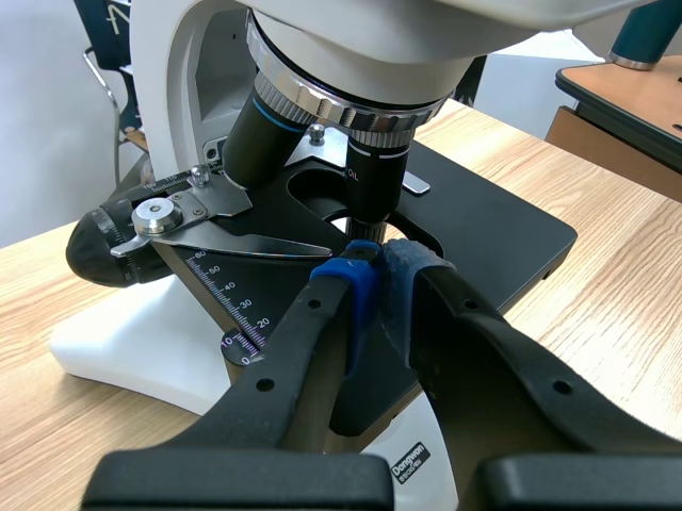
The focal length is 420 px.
Estimate depth: the spot at (80, 333). Report lengths in meters. A rough figure will do.
0.28 metres
Estimate how far the objective seen at (375, 176) lies from the stage seen at (480, 228) in the physical scene. Report lengths in meters. A rough figure will do.
0.06 metres
From the camera's point of view, which is nearer: the stage seen at (480, 228) or the spot at (342, 310)?
The spot at (342, 310)
Is the objective seen at (375, 176) set back farther from the camera than the spot at (522, 315)? Yes or no?
No
Please identify which of the spot at (103, 446) and the spot at (206, 87) is nearest the camera.
The spot at (206, 87)
Work out how far the spot at (477, 269) is from the camera's viewpoint. Report lengths in meters. A rough figure will do.
0.16 metres
what is distance of the spot at (577, 277) to the camera
Report lengths in meters. A rough figure will do.
0.43 metres
